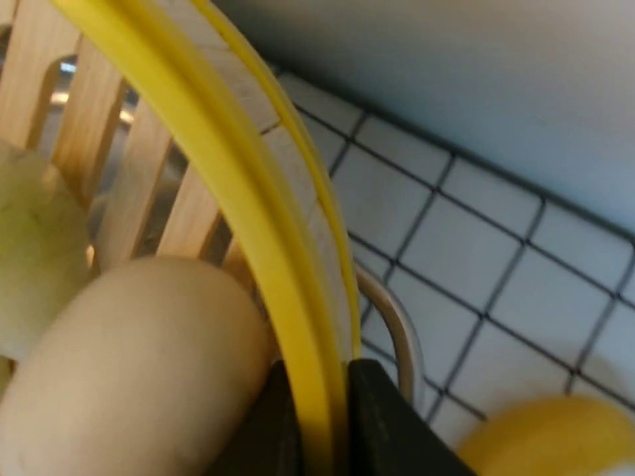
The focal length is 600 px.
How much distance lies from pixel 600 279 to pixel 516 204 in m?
0.05

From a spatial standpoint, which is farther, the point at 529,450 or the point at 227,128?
the point at 529,450

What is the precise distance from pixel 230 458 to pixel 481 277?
217 mm

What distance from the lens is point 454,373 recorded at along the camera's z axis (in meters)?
0.27

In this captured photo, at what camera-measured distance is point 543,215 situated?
0.923 ft

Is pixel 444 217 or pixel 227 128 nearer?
pixel 227 128

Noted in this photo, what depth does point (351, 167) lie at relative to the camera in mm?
286

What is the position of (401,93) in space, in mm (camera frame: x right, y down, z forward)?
(38, -66, 278)

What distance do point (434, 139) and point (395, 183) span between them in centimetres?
3.6

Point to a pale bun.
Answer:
(133, 364)

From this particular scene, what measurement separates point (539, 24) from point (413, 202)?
0.11 meters

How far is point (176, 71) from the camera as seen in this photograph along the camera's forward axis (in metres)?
0.07

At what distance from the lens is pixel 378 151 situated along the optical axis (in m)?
0.29

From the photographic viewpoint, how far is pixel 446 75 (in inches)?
9.80

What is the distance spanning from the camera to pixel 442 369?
273 millimetres

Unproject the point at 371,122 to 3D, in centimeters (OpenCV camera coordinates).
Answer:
(2.6, -5.5, 28.8)

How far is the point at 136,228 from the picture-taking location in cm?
12.6

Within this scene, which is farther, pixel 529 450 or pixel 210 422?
pixel 529 450
